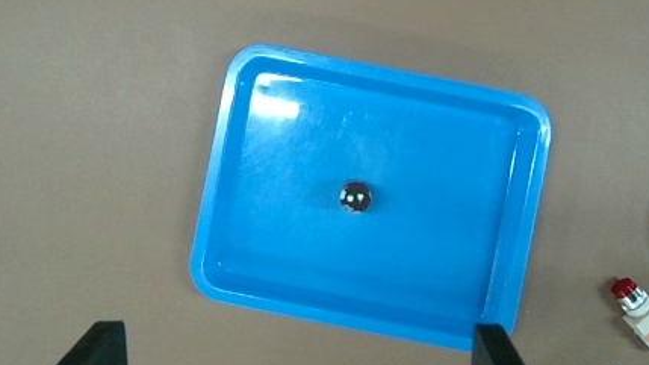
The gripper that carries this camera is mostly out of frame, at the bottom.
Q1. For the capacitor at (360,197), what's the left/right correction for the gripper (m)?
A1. right by 0.034 m

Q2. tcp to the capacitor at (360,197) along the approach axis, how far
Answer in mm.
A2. approximately 411 mm

